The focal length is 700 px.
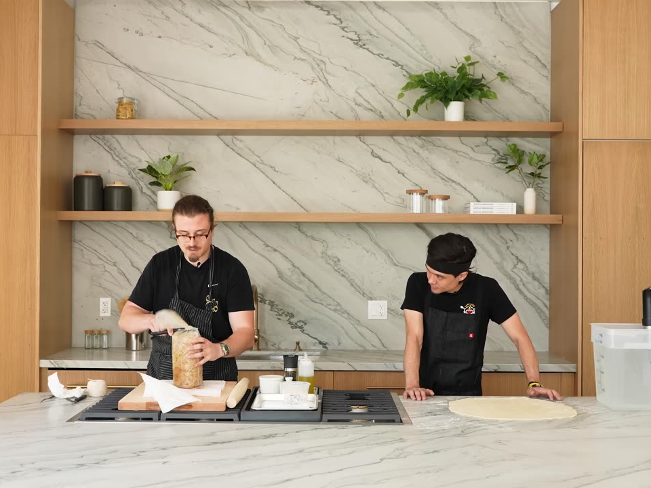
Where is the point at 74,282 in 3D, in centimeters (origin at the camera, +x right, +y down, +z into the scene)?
(-145, 23, 406)

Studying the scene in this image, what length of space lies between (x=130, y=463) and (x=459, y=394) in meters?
1.56

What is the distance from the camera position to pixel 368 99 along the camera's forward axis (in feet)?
13.3

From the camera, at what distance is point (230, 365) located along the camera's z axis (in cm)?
276

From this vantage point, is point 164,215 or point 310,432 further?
point 164,215

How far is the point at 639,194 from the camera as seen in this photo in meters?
3.54

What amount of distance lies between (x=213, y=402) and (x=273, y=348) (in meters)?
1.88

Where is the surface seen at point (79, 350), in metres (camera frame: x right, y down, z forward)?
(-1.37, 0.59, 3.89)

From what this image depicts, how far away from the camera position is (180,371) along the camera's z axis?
227cm

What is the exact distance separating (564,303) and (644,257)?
47 centimetres

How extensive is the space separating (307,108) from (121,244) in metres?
1.34

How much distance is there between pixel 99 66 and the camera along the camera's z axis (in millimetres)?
4055

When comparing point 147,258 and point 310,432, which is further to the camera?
point 147,258

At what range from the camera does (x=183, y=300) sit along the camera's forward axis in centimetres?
268

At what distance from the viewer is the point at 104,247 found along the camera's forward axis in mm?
4066

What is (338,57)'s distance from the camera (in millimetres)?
4066

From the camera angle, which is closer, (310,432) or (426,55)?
(310,432)

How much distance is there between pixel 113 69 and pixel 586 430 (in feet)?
10.6

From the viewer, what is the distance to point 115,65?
4054 millimetres

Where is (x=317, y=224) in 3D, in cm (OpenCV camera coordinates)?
(-5, -12, 406)

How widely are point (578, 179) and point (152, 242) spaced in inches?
93.1
